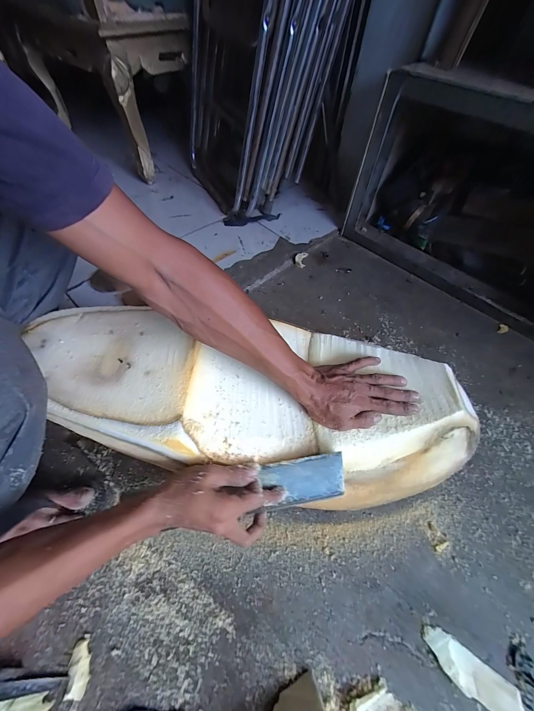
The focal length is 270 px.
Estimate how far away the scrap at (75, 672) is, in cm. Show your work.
Edges: (86, 635), (75, 701)
Actual size ≈ 8.6 cm
Apparent size = √((86 − 75)² + (701 − 635)²) = 67 px
Distance = focal length × actual size ÷ apparent size = 270 × 8.6 ÷ 67 = 34.7 cm
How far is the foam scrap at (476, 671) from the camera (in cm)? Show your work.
Edges: (422, 628), (525, 710)
Actual size ≈ 17.4 cm
Apparent size = √((525 − 422)² + (710 − 628)²) = 132 px
Distance = focal length × actual size ÷ apparent size = 270 × 17.4 ÷ 132 = 35.6 cm
